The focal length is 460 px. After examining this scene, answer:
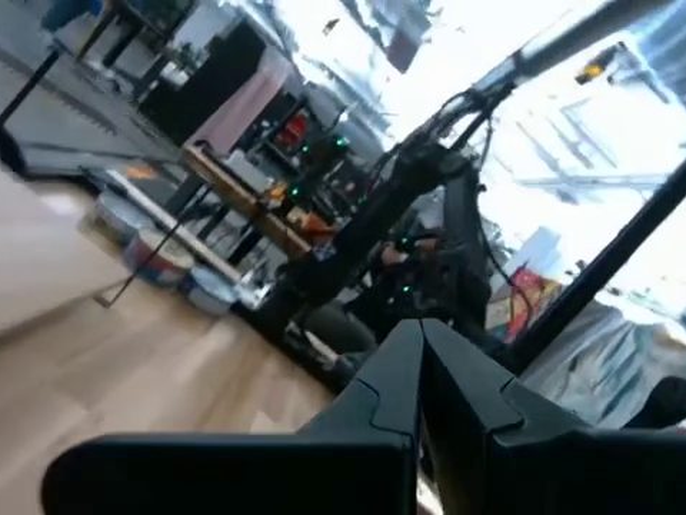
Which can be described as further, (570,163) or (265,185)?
(570,163)

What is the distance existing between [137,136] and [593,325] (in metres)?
4.416

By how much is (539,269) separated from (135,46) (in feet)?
15.692

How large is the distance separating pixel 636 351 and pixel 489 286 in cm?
277.6

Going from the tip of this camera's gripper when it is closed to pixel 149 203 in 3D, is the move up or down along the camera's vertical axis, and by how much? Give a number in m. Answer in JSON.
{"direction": "up", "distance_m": 0.118}

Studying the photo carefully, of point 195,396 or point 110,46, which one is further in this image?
point 110,46

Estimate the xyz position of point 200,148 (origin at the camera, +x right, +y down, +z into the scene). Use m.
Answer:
(-0.573, -0.444, 1.936)

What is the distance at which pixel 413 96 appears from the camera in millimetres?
4479

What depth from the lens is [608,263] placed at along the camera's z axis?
0.728 metres

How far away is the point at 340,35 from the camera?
4.623m

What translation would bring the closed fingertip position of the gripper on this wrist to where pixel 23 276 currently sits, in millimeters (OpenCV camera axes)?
(-270, -5, 275)

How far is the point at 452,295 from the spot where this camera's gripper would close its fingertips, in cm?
43.7

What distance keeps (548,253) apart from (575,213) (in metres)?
0.438

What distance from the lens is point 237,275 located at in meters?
0.888

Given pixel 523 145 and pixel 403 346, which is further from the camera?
pixel 523 145

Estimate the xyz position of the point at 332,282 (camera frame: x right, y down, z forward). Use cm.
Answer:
(-1.5, 4.0, 73.5)

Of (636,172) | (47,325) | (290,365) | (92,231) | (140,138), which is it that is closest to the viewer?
(47,325)

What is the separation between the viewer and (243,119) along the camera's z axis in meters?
4.922

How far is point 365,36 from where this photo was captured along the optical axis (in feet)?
14.973

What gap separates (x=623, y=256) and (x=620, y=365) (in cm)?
247.1

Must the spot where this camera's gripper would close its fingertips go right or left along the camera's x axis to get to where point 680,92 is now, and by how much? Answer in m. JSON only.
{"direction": "right", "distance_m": 1.954}

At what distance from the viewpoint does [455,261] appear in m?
0.552

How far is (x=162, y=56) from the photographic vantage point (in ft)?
16.826

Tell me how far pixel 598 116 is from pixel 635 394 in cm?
213.6

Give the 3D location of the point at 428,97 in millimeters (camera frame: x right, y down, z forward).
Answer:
(831, -1544, 4438)

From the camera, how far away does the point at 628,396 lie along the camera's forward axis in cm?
250.3

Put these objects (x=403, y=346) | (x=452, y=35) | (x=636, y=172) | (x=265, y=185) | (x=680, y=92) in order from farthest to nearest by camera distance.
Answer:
1. (x=452, y=35)
2. (x=636, y=172)
3. (x=680, y=92)
4. (x=265, y=185)
5. (x=403, y=346)
